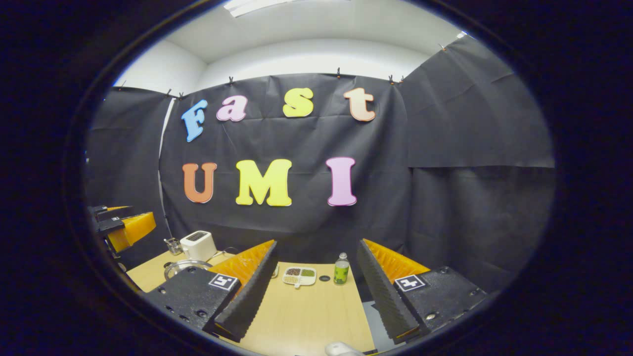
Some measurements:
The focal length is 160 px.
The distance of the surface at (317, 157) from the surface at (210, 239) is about 89 cm.
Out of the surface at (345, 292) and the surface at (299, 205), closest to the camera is the surface at (345, 292).
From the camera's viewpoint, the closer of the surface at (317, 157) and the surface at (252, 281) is the surface at (252, 281).
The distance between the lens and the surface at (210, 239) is 76 cm.
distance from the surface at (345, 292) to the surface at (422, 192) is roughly 73 cm
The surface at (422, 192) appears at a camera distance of 77 cm.
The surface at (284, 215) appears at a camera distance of 92 cm.
